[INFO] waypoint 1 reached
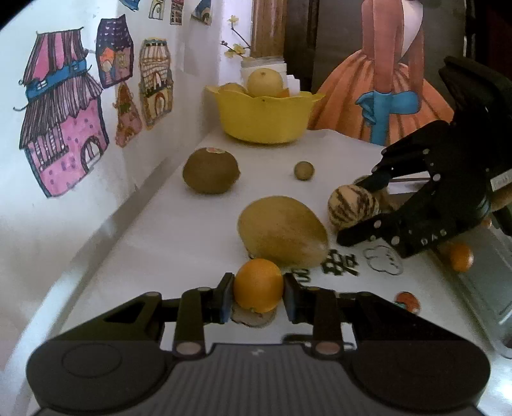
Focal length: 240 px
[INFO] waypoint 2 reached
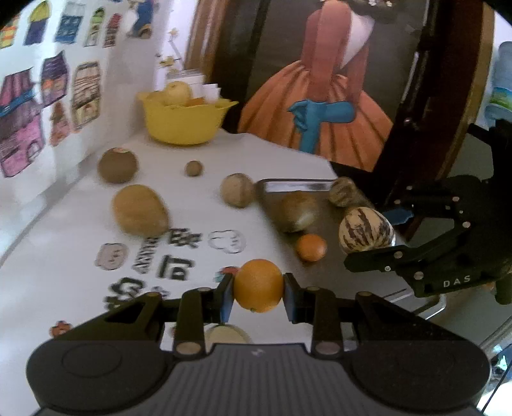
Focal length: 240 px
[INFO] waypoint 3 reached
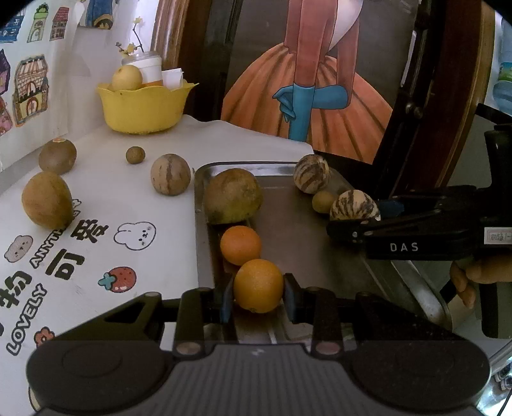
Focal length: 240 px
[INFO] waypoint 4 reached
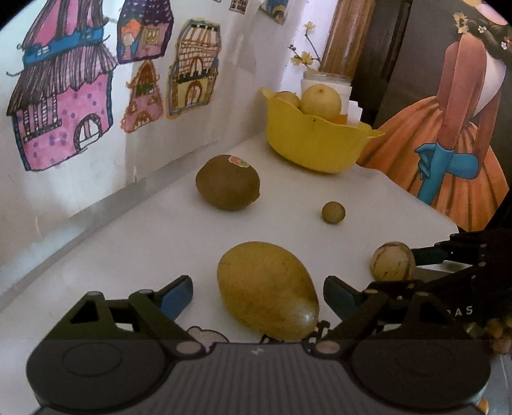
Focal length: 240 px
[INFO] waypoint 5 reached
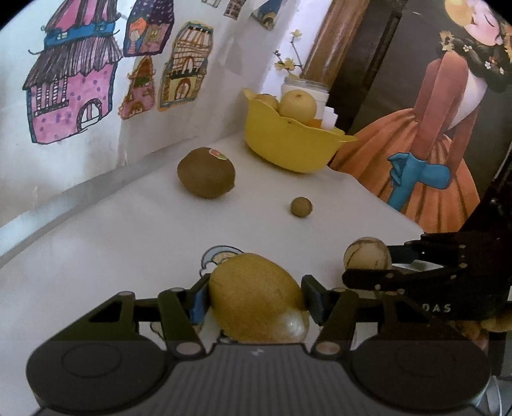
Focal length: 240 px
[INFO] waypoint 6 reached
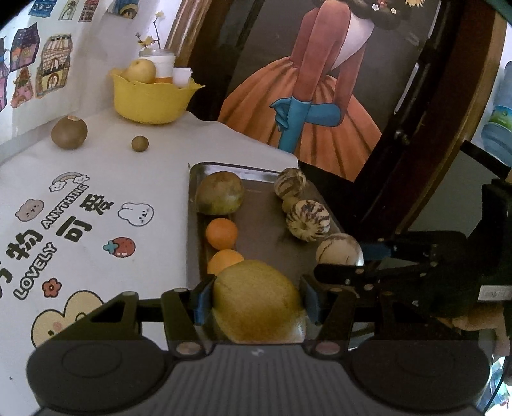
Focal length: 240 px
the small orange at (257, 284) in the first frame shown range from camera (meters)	0.14
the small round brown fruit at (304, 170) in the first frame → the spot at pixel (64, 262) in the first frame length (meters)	0.29
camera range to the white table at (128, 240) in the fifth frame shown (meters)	0.18
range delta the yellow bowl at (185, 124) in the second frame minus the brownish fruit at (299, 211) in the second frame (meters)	0.13
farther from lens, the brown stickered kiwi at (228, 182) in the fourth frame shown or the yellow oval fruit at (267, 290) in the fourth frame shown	brown stickered kiwi
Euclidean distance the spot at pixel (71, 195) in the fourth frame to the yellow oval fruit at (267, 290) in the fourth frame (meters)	0.15
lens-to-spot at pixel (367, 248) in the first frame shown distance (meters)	0.22
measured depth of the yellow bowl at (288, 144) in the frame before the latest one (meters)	0.35
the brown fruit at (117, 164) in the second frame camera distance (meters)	0.29
